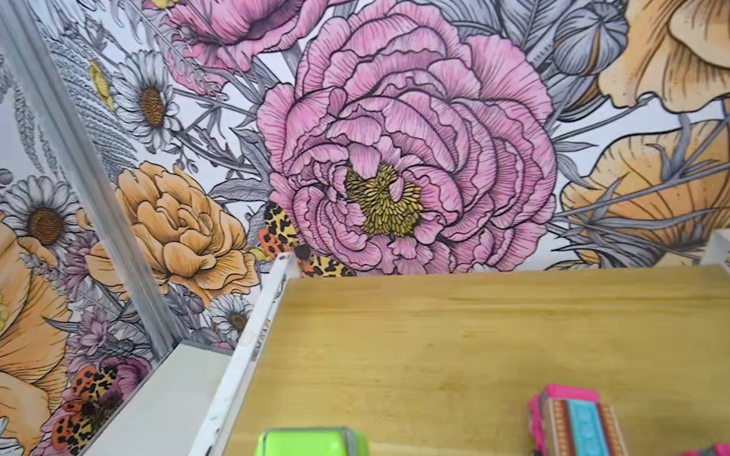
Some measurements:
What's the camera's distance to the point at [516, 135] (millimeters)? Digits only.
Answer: 432
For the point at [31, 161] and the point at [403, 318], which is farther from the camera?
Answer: point at [31, 161]
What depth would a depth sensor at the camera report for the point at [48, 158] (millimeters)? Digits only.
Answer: 583
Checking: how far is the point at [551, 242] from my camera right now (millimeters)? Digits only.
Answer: 466
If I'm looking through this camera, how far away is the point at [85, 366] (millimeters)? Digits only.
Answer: 631
